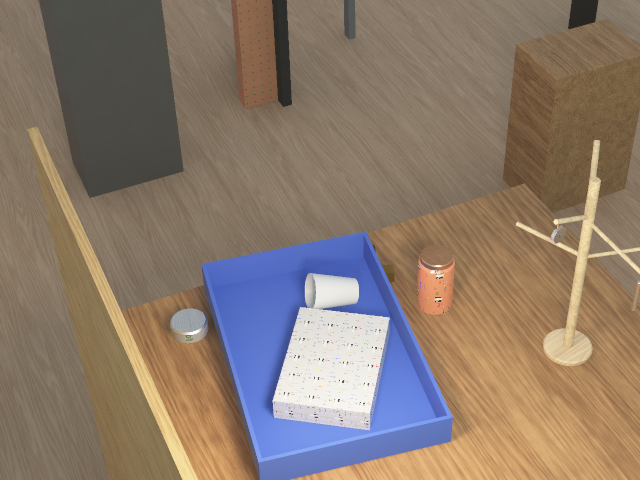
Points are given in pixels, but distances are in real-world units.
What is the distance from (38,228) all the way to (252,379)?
1837 mm

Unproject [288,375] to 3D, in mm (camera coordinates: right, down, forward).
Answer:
(-67, 286, 2425)

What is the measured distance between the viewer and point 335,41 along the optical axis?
16.358ft

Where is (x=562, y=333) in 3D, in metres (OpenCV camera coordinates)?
(0.541, 0.209, 2.562)

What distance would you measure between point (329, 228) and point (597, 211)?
37.53 inches

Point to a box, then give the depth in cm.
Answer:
[332,368], 243.7 cm

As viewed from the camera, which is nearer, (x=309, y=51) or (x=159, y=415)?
(x=159, y=415)

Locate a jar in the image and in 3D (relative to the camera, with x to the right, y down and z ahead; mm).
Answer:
(435, 279), at (257, 88, 2557)

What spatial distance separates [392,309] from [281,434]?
410 mm

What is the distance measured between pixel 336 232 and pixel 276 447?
173.9 cm

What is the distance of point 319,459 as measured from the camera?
2277 mm

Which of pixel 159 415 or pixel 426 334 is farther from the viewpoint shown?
pixel 426 334

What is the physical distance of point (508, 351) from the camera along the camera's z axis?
2.544 meters

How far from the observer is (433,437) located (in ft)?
7.644

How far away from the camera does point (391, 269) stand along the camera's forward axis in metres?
2.708

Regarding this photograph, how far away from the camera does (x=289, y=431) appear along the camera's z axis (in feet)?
7.812

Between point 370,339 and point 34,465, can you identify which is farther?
point 34,465

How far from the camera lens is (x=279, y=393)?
2.387 m

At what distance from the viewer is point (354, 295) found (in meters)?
2.596
